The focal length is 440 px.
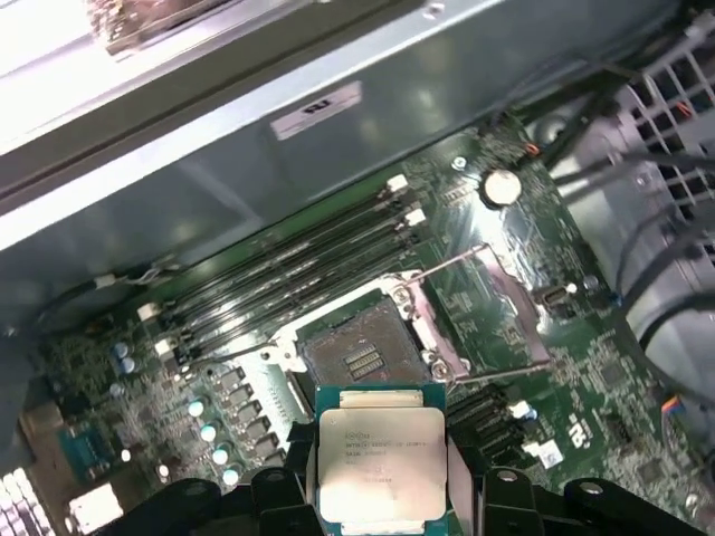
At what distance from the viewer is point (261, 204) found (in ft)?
0.673

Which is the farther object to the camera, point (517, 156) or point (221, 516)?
point (517, 156)

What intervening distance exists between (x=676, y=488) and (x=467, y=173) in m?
0.214

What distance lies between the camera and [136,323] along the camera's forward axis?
9.73 inches

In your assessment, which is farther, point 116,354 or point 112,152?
point 116,354

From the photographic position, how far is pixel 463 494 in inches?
4.77

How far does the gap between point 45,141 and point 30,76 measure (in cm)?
23.3

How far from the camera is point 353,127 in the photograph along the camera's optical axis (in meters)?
0.170

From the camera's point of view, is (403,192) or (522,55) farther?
(403,192)

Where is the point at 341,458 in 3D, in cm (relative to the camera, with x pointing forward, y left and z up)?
(14.5, 0.5, -6.1)

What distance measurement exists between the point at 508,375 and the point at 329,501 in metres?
0.142

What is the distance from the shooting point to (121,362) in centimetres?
24.5

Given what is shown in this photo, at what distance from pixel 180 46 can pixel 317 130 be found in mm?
177

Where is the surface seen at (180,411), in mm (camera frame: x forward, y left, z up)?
(245, 99, -77)

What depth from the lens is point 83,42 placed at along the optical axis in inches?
10.61

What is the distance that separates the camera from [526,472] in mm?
246

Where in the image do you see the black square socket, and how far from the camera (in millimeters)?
(354, 361), 245 millimeters

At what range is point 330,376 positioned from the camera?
0.243 meters
